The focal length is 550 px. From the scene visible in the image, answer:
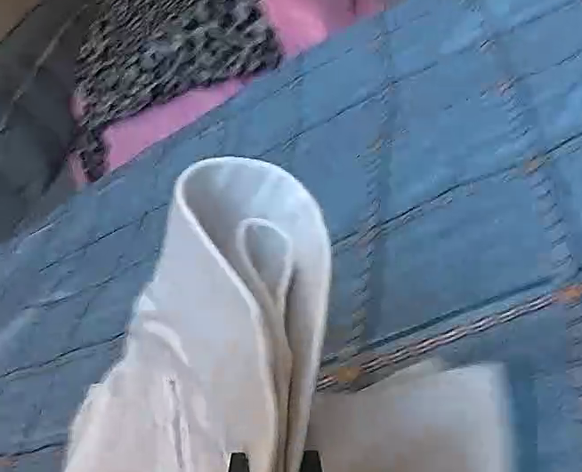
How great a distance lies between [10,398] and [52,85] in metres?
1.563

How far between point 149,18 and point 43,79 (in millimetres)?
731

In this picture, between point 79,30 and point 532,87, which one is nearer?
point 532,87

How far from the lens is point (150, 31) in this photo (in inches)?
48.97

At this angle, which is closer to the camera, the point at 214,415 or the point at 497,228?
the point at 214,415

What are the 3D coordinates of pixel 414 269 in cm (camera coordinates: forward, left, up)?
(33.8, -7.8, -2.0)

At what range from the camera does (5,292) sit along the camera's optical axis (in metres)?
0.914

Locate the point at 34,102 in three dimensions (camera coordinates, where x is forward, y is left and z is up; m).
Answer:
(1.706, 0.871, 0.490)

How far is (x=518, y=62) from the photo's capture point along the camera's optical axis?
46.2cm

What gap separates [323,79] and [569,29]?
331mm

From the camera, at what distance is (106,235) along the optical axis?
0.801 metres

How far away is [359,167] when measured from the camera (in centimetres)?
49.0

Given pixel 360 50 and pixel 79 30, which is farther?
pixel 79 30

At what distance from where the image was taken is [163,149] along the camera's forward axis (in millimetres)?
868

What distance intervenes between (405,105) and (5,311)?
71.4 centimetres

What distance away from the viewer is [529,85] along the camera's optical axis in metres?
0.422

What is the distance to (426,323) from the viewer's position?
29.5 cm

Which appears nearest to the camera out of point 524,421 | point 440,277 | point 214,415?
point 214,415

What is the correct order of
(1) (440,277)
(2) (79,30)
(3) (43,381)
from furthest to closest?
(2) (79,30) > (3) (43,381) > (1) (440,277)

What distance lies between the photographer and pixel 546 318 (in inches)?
9.57

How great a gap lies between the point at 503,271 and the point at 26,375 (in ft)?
1.820

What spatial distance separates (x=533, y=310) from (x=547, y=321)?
1.2 centimetres

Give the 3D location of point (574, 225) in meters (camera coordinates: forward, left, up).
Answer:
(0.278, -0.159, 0.011)
